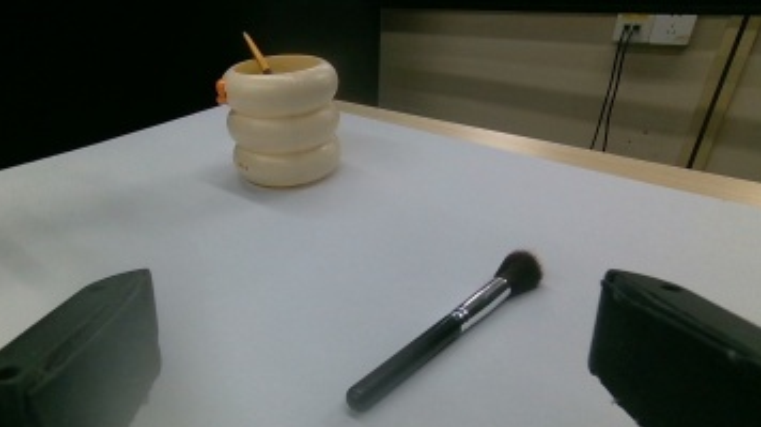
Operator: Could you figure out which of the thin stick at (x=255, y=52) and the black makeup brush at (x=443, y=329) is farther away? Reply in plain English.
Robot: Of the thin stick at (x=255, y=52) and the black makeup brush at (x=443, y=329), the more remote from the camera is the thin stick.
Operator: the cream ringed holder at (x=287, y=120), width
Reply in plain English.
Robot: Edge to edge, the cream ringed holder at (x=287, y=120) spans 97 mm.
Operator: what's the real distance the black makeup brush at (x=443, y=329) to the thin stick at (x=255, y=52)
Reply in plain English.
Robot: The distance from the black makeup brush at (x=443, y=329) to the thin stick at (x=255, y=52) is 317 mm.
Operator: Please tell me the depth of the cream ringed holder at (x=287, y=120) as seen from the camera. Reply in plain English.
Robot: The distance between the lens and the cream ringed holder at (x=287, y=120) is 383 mm.
